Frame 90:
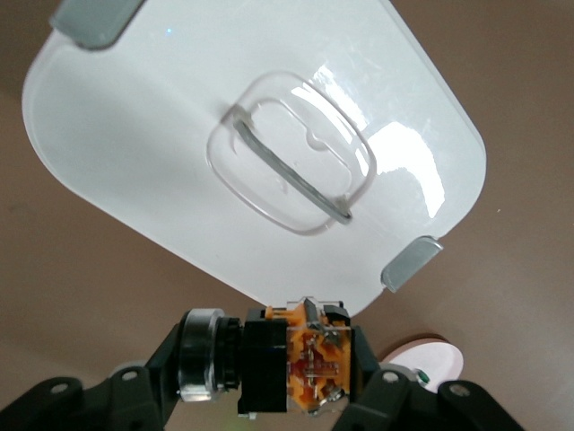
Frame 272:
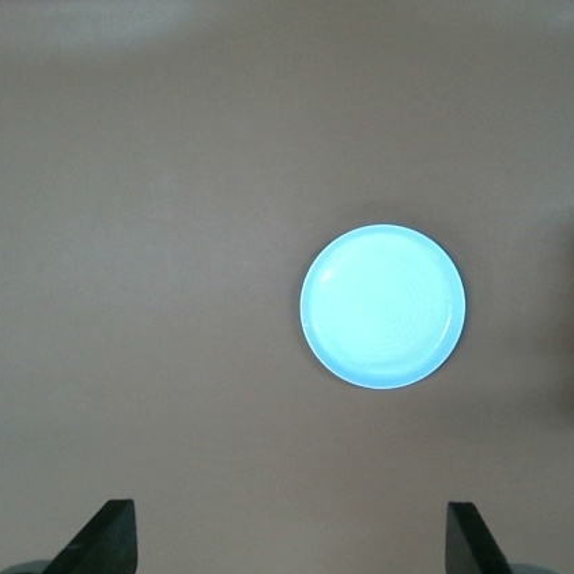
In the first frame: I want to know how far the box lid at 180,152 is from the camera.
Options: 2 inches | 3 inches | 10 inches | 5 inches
10 inches

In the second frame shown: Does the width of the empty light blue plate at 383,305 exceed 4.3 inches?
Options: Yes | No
Yes

